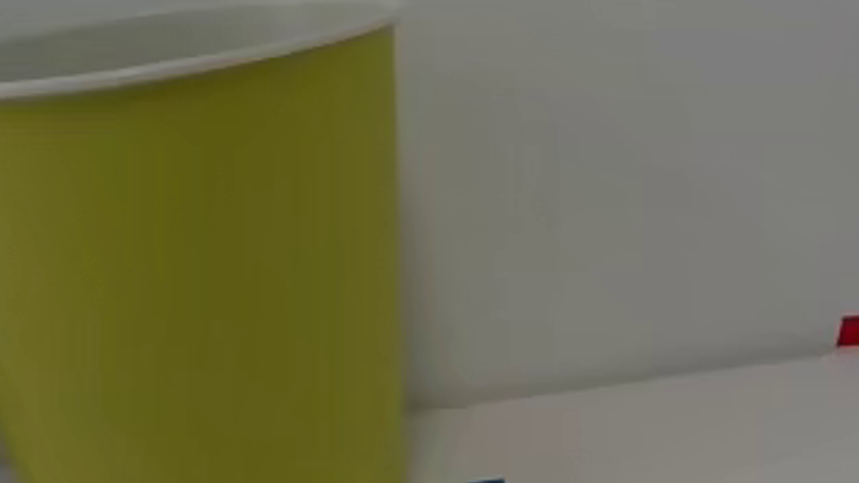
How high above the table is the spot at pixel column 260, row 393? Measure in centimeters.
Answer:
10.9
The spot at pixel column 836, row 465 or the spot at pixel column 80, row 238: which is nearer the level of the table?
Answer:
spot at pixel column 836, row 465
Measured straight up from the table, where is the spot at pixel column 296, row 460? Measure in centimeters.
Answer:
7.7
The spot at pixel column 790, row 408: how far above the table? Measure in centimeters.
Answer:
0.0
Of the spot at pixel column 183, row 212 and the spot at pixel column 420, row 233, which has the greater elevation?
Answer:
spot at pixel column 183, row 212
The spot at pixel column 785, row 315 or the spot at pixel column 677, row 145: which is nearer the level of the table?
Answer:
spot at pixel column 785, row 315
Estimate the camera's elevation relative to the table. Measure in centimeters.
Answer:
27.3
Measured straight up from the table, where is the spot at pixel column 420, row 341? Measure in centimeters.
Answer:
4.0
